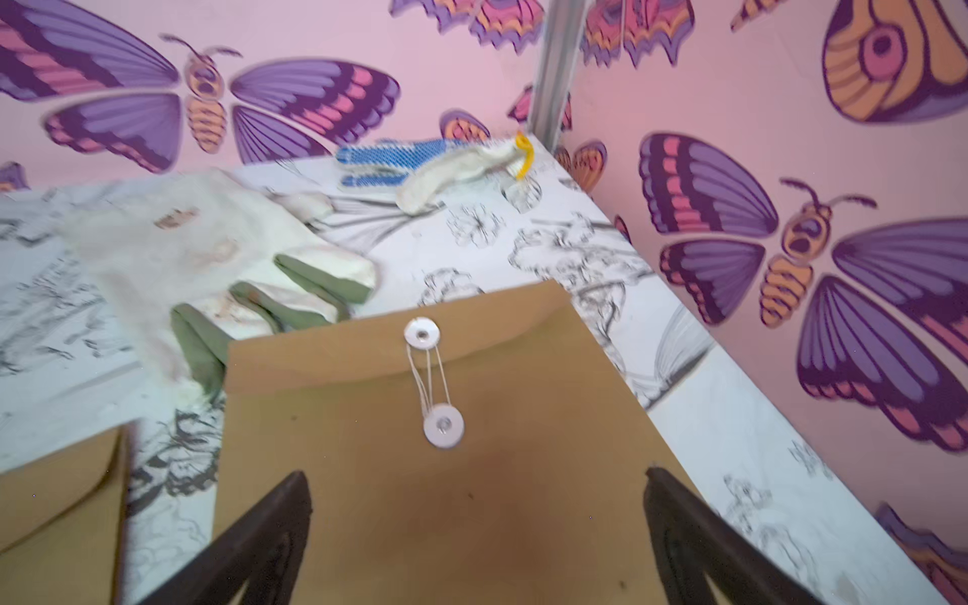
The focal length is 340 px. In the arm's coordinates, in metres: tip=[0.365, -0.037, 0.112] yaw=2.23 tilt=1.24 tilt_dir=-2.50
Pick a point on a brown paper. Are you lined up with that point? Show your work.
Brown paper: pixel (508, 518)
Going straight down, the gripper lands at: (469, 559)
Gap right in the picture: about 0.021 m
Gap up in the picture: about 0.017 m
Picture right, in the arm's axes = (cos(yaw), sin(yaw)) = (cos(2.23), sin(2.23)) = (-0.612, 0.790)
Picture up, in the arm's axes = (-sin(yaw), cos(yaw)) = (-0.790, -0.612)
Move = gap right * picture right + gap up * picture up = 0.021 * (-0.612, 0.790) + 0.017 * (-0.790, -0.612) = (-0.026, 0.006) m
Target = tip + move = (0.365, -0.037) + (-0.026, 0.006) = (0.339, -0.031) m
Distance to move = sqrt((-0.026)^2 + 0.006^2) = 0.027 m
Lined up (within 0.02 m)? 0.027 >= 0.02, so no
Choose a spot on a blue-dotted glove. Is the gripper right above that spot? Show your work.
Blue-dotted glove: pixel (381, 165)
Going straight down, the gripper lands at: (469, 559)
Gap right in the picture: about -0.104 m
Gap up in the picture: about 0.326 m
Picture right, in the arm's axes = (cos(yaw), sin(yaw)) = (cos(2.23), sin(2.23)) = (-0.612, 0.790)
Picture up, in the arm's axes = (-sin(yaw), cos(yaw)) = (-0.790, -0.612)
Move = gap right * picture right + gap up * picture up = -0.104 * (-0.612, 0.790) + 0.326 * (-0.790, -0.612) = (-0.194, -0.282) m
Target = tip + move = (0.365, -0.037) + (-0.194, -0.282) = (0.171, -0.319) m
Distance to move = sqrt((-0.194)^2 + (-0.282)^2) = 0.342 m
Lined up (within 0.02 m)? 0.342 >= 0.02, so no
